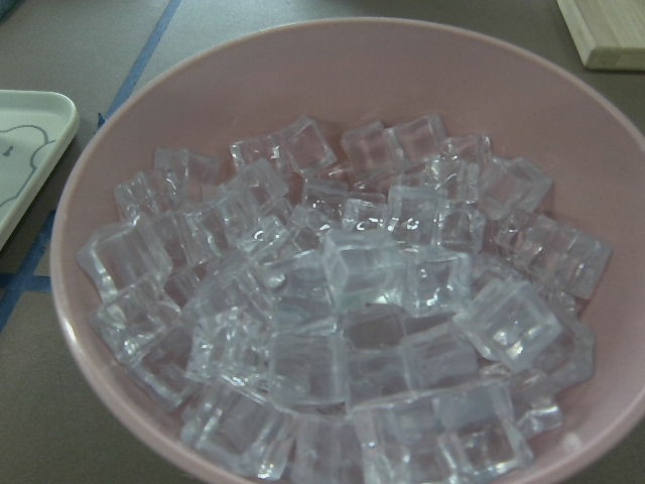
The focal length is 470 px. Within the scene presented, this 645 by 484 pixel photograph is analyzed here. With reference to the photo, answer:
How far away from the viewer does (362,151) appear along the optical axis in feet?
0.74

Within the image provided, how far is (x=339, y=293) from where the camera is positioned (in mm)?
160

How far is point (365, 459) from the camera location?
0.13 m

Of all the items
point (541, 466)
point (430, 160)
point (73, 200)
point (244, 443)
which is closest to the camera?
point (541, 466)

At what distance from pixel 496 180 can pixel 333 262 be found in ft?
0.30

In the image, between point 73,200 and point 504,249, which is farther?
point 504,249

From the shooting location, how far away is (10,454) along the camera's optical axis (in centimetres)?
20.2

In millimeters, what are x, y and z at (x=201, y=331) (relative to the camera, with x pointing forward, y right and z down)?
(152, -39, 28)

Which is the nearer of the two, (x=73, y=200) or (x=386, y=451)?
(x=386, y=451)

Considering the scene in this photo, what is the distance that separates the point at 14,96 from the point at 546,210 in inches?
13.96

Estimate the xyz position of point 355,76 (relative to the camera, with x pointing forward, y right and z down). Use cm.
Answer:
(22.8, 1.6, -8.2)

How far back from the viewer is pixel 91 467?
0.20 m

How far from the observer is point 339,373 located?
0.15 meters

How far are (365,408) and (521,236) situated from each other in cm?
10.4

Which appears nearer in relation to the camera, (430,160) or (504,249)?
(504,249)

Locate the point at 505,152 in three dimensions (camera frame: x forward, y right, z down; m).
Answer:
(0.220, 0.085, -0.043)

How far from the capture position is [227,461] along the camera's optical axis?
0.423 ft

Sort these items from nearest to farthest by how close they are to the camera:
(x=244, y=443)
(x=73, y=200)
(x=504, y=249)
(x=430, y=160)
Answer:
1. (x=244, y=443)
2. (x=73, y=200)
3. (x=504, y=249)
4. (x=430, y=160)

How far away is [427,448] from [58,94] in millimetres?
333

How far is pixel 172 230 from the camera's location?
0.18m

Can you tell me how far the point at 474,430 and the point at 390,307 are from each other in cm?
4.7

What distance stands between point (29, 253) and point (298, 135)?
16.9 cm

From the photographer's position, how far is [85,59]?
0.38 metres
